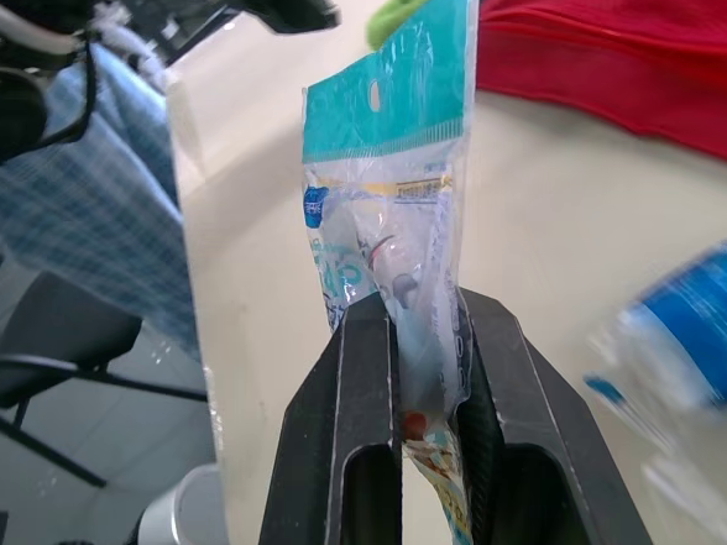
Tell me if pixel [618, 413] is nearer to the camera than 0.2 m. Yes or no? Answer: yes
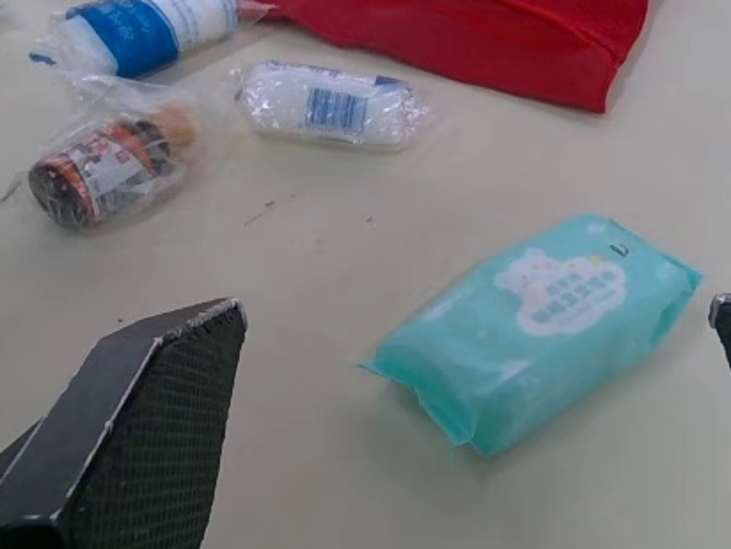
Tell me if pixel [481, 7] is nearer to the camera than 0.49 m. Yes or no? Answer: yes
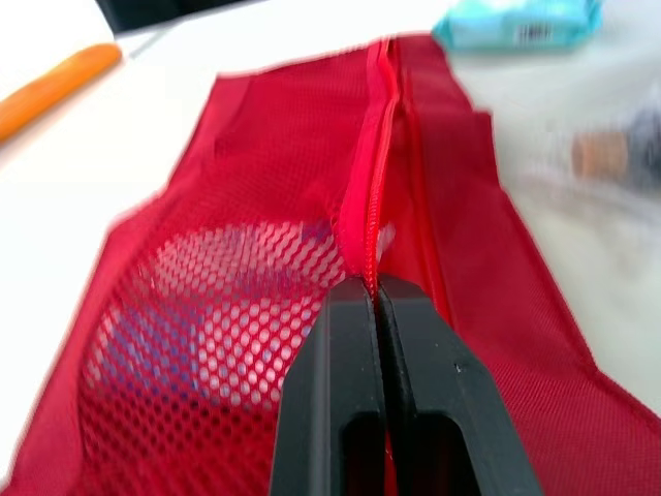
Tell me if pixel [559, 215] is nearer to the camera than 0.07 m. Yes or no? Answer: no
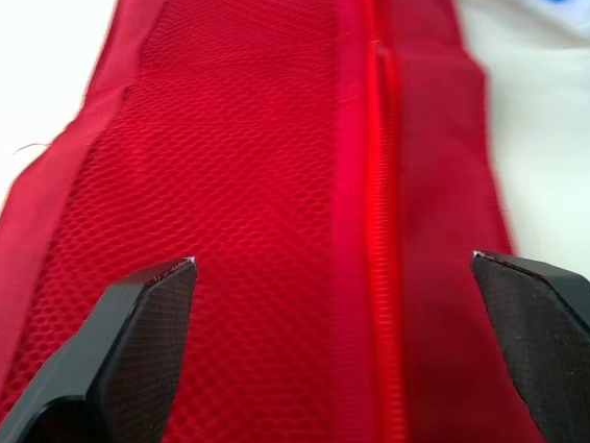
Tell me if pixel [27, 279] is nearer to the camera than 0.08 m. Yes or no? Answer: no
